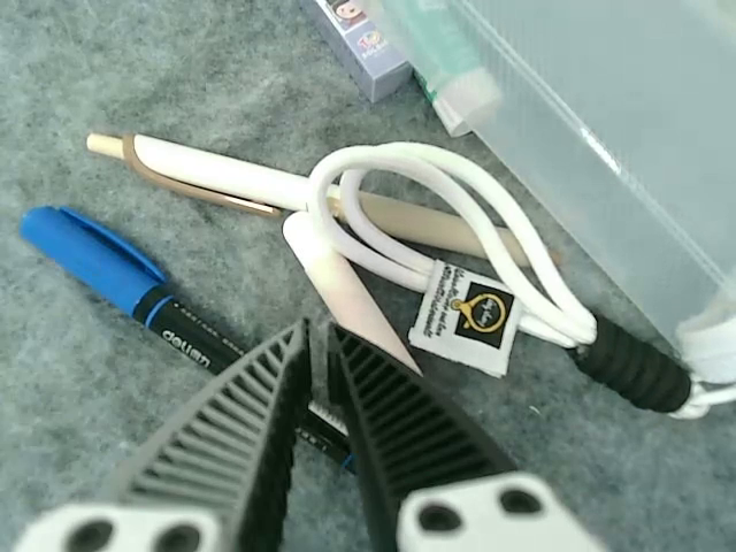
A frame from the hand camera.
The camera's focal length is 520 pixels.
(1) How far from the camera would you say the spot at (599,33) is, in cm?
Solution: ~15.4 centimeters
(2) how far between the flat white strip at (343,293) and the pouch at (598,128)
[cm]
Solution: ~8.8 centimeters
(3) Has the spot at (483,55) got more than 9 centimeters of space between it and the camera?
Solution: yep
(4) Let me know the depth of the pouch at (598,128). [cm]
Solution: ~15.0 centimeters
